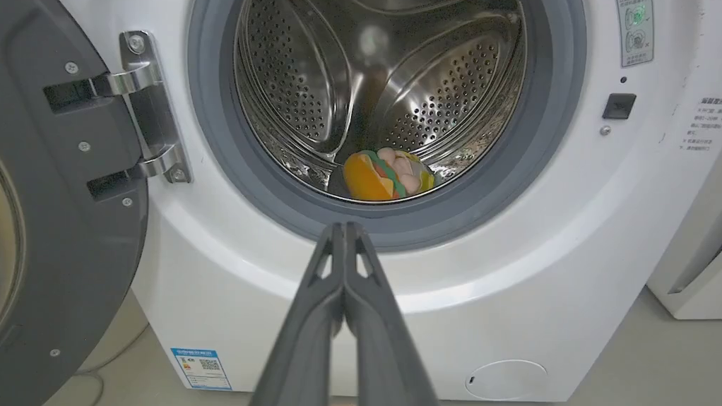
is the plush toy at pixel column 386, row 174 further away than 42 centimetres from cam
yes
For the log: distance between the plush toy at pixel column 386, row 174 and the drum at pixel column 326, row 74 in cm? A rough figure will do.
Looks like 24 centimetres.
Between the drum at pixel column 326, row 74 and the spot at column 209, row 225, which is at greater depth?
the drum at pixel column 326, row 74
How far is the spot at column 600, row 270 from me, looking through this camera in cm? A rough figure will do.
Approximately 38 centimetres.
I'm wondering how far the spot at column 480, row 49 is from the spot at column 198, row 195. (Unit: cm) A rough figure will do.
It comes to 55 centimetres.
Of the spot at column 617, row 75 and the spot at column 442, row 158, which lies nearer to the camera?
The spot at column 617, row 75, I think.
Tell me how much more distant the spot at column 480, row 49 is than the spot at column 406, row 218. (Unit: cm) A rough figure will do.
23 centimetres more distance.
